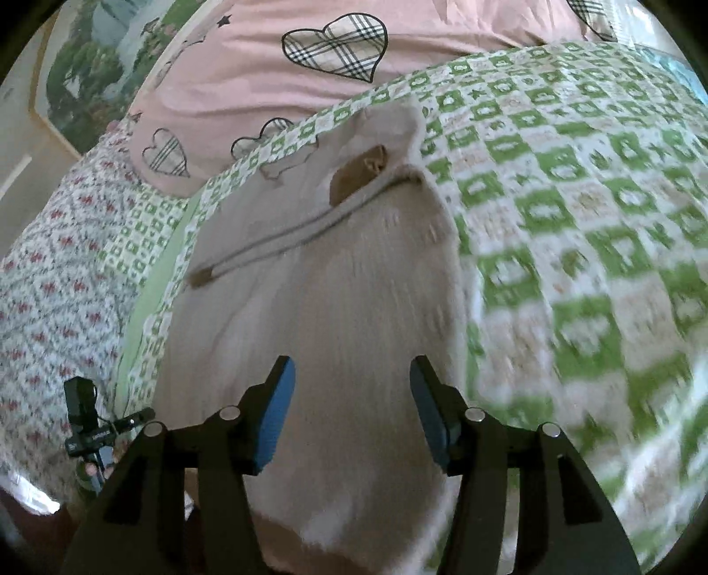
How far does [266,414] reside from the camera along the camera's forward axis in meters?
0.08

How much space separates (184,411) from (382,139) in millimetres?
422

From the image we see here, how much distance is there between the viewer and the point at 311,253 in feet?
0.94

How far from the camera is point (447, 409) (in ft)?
0.26

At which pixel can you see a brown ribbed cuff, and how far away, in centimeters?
[358, 175], 29.3 centimeters

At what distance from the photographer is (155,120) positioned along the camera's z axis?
505 mm

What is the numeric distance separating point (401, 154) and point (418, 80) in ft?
0.83

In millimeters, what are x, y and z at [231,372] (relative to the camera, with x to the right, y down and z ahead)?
(-123, 82, 253)

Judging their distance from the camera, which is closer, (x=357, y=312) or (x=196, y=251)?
(x=357, y=312)

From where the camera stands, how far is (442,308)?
0.16 metres

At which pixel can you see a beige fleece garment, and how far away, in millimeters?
[336,301], 224 millimeters

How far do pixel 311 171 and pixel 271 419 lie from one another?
382mm

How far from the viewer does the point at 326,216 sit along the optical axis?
305mm

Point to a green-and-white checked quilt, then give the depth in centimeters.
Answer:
[575, 186], 14.6 centimeters

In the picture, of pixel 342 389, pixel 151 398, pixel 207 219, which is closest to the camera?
pixel 342 389

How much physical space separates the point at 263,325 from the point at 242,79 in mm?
545

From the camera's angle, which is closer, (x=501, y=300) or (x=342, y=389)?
(x=501, y=300)

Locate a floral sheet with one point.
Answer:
(48, 288)

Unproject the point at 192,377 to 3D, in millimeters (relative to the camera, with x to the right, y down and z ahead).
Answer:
(-201, 107, 291)

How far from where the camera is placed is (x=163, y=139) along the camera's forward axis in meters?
0.56

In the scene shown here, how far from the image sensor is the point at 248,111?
494 millimetres
